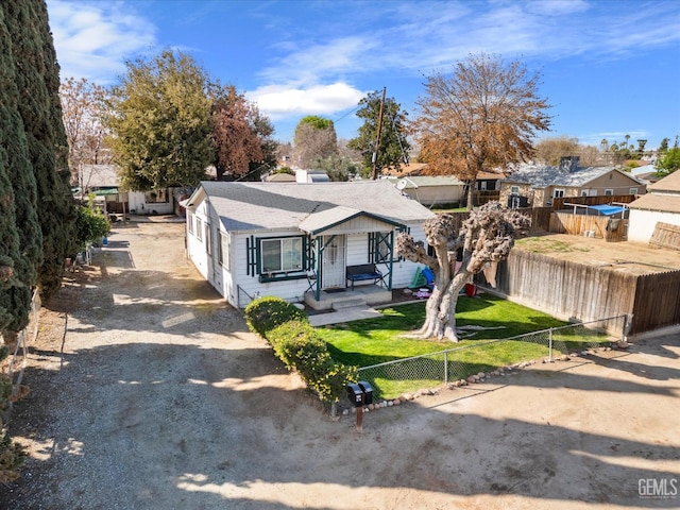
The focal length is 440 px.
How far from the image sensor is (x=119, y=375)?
1084cm

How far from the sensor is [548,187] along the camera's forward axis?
3944 centimetres

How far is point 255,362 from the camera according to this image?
11664 mm

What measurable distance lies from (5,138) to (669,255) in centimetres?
2937

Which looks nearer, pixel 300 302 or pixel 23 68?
pixel 23 68

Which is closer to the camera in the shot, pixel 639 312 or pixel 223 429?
pixel 223 429

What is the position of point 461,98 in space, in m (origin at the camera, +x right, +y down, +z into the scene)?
(9.98, -12.85, 36.28)

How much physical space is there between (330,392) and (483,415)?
329 cm

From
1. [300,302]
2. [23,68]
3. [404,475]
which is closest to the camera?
[404,475]

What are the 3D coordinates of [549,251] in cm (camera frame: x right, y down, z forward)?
(1174, -21, 2475)

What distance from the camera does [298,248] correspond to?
16.2m

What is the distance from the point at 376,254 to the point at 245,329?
6.22 m

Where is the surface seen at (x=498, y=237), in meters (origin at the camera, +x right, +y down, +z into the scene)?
(4.32, -0.48, 12.02)

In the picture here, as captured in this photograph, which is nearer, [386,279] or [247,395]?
[247,395]

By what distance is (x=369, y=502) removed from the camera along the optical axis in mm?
6973

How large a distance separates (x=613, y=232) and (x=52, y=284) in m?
30.3

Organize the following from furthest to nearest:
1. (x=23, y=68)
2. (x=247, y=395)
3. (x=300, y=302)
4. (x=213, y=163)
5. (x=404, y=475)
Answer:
(x=213, y=163) → (x=300, y=302) → (x=23, y=68) → (x=247, y=395) → (x=404, y=475)

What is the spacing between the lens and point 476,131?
3569 centimetres

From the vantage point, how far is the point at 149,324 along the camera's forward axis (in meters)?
14.3

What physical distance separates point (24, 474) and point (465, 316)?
12555mm

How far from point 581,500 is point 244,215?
42.1 feet

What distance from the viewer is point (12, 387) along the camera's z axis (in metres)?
6.68

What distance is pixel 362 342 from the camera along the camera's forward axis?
1280 cm
